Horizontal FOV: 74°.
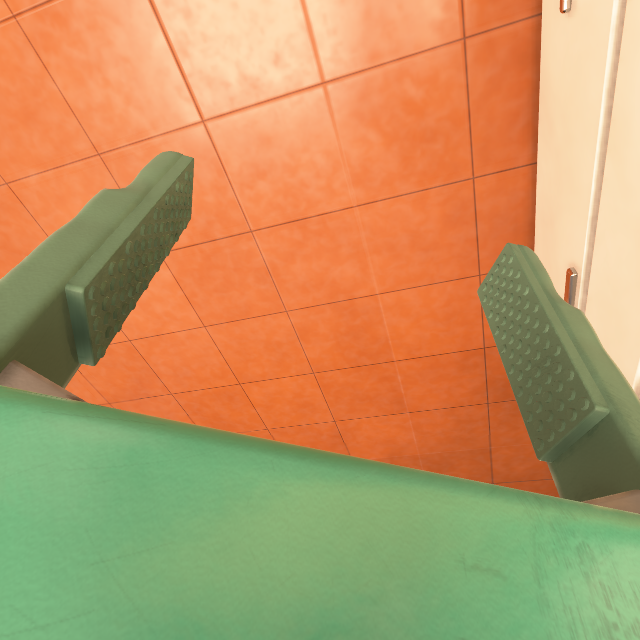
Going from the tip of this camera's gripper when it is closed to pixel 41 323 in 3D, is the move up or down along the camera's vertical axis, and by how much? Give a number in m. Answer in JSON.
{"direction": "down", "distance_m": 0.031}

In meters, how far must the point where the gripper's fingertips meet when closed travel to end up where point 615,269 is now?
0.795

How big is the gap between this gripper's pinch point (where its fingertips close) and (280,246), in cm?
125.4

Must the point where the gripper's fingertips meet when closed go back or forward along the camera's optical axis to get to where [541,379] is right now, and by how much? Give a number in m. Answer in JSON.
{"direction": "back", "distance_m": 0.035}

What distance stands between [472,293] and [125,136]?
117.6 centimetres

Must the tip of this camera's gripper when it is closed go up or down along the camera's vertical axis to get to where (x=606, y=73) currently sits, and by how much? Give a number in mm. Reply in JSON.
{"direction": "up", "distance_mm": 359}

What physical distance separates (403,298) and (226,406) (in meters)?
0.991

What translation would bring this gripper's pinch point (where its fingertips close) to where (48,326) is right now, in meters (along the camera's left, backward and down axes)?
(0.058, 0.068, 0.032)

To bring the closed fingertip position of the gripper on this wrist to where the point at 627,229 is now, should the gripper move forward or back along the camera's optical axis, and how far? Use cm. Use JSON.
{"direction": "forward", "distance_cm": 53.8}

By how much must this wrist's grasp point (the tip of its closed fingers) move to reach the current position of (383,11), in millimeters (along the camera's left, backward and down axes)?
(-134, -809, -669)

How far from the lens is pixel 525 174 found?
1164 mm

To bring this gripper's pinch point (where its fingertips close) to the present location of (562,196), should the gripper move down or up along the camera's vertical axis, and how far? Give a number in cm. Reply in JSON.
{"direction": "up", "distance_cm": 24.4}

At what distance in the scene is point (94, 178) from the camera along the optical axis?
1.264 meters

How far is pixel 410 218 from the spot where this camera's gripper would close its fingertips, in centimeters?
119.5

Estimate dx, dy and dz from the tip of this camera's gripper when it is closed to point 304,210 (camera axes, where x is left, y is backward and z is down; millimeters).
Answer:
(57, -1140, -304)

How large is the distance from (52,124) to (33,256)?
1.395 metres

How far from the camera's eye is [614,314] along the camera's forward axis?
781 millimetres

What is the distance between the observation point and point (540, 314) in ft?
0.377

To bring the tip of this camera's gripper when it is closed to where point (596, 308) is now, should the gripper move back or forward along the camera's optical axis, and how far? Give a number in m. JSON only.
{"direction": "forward", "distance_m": 0.714}

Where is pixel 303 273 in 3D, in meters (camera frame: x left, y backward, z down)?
(0.056, -1.433, -0.159)
